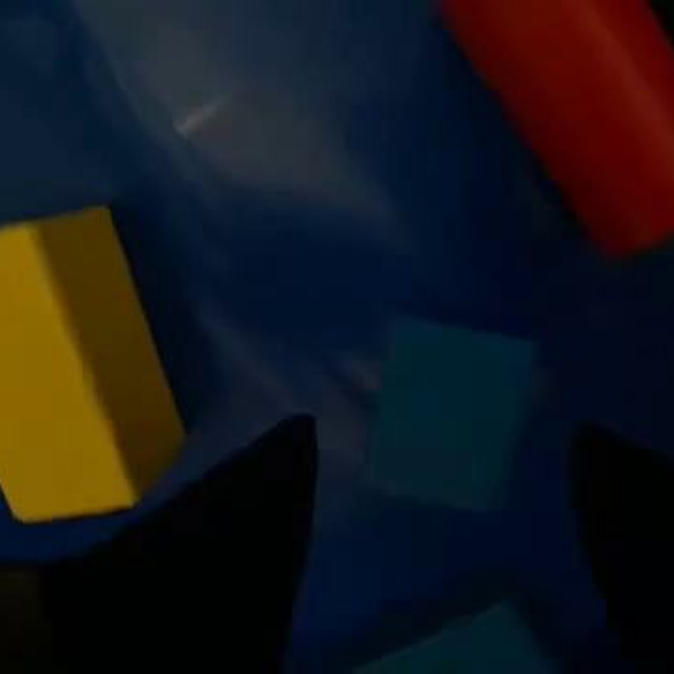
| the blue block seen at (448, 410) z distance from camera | 13.9 cm |
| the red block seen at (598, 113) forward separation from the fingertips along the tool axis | 2.1 cm |
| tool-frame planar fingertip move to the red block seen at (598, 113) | right by 2.7 cm; up by 5.5 cm |
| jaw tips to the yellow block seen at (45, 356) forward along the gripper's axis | 1.6 cm |
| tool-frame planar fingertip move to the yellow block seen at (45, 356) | left by 8.0 cm; up by 1.0 cm |
